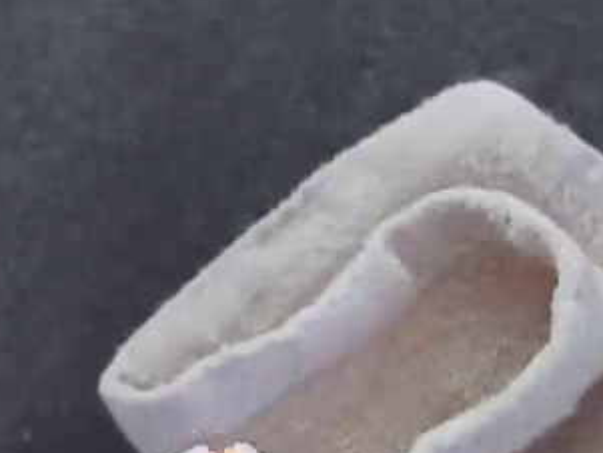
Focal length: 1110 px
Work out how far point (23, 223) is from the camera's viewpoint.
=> 0.299 metres
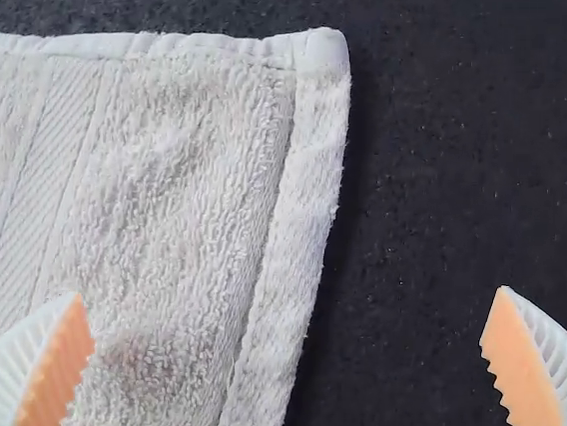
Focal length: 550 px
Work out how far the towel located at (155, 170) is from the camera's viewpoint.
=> 0.133 metres
